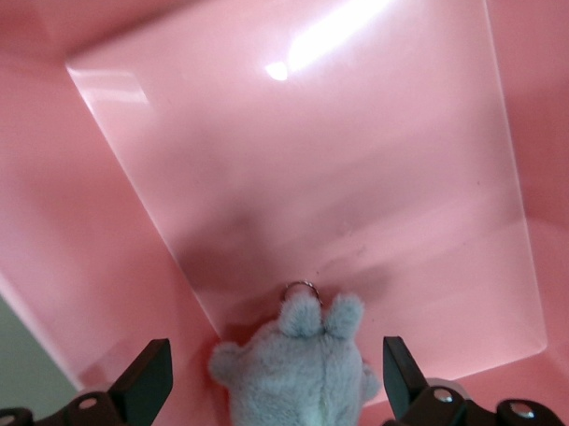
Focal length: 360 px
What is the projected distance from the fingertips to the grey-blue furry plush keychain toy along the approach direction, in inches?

1.2 in.

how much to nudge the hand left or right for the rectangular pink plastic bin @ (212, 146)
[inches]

1.6 in left.

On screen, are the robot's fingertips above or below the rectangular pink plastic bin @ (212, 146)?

Below.

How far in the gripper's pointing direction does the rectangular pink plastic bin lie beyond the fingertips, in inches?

2.3 in.

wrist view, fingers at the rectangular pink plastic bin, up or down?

Up.

